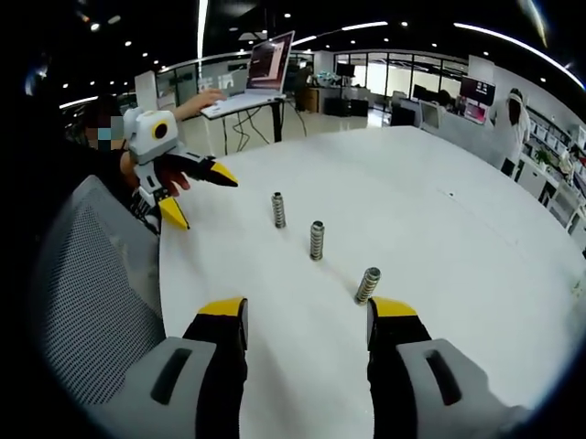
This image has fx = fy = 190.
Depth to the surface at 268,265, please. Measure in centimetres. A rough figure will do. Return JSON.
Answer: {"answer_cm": 24}
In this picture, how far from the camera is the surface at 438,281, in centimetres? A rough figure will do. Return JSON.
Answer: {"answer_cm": 20}
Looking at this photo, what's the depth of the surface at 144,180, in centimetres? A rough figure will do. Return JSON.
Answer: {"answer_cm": 20}
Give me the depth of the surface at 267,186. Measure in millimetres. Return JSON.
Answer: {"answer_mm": 399}
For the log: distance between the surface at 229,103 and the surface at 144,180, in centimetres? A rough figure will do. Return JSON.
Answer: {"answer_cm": 50}
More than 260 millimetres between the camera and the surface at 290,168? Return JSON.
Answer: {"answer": true}
